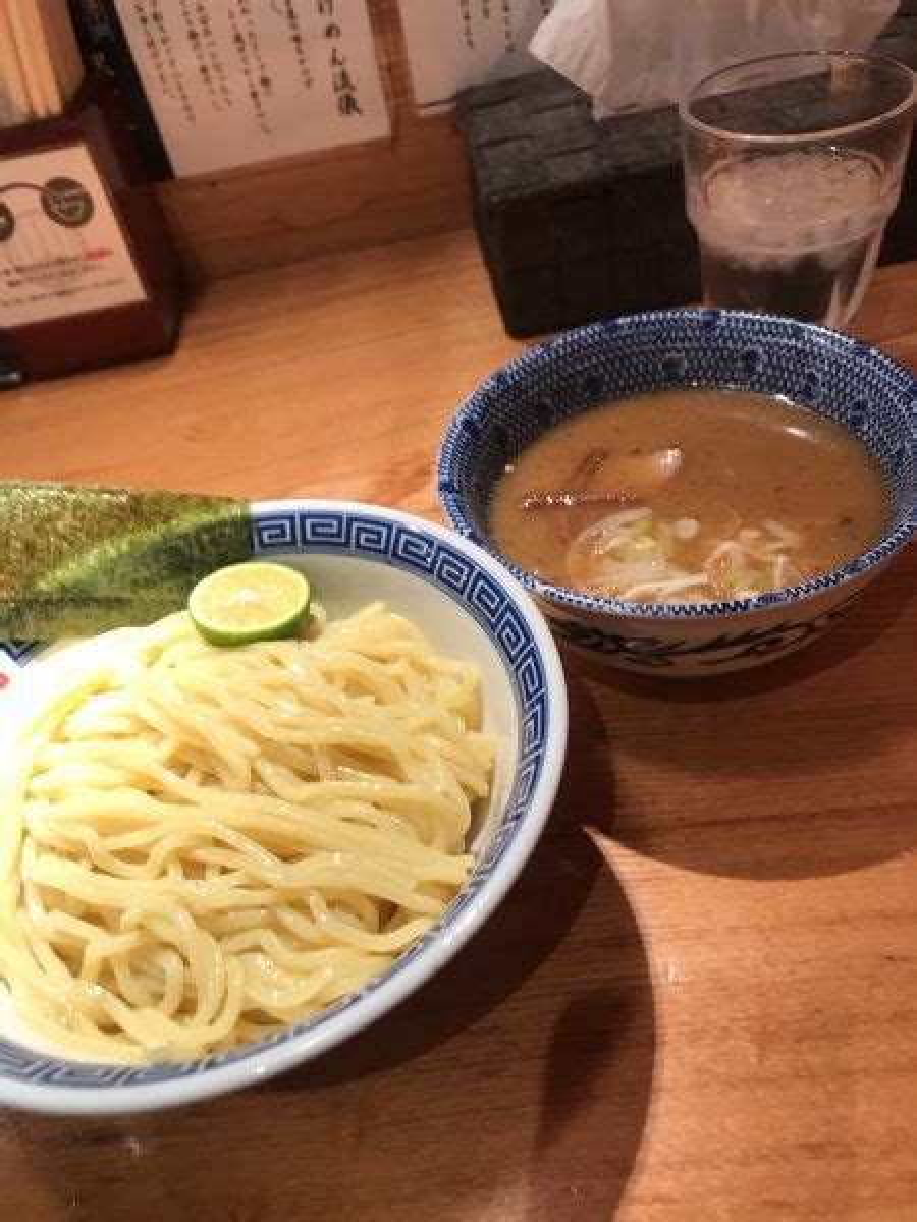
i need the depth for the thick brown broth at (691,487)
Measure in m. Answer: 0.556 metres
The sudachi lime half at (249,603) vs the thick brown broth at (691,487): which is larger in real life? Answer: The thick brown broth
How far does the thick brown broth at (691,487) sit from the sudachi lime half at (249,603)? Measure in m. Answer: 0.159 metres
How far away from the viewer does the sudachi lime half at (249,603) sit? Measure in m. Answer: 0.517 metres
